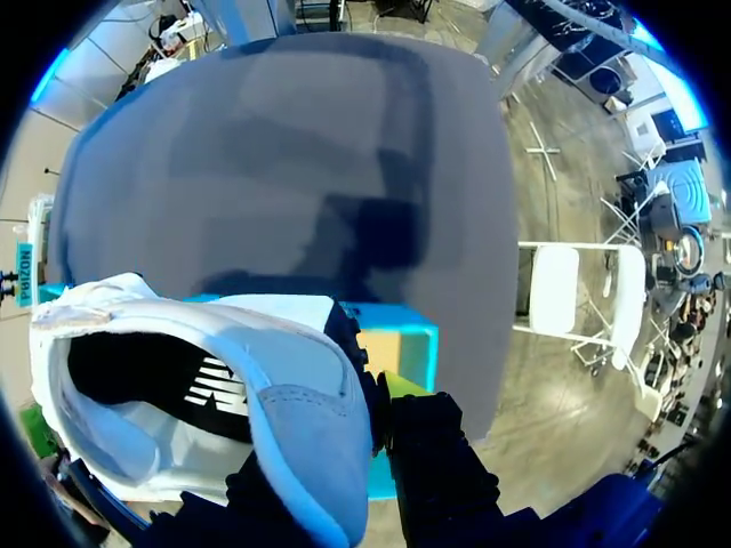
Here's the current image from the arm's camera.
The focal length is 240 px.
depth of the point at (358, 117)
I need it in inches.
14.7
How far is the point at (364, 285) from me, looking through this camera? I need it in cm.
38.7
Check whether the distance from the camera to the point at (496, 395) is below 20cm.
no
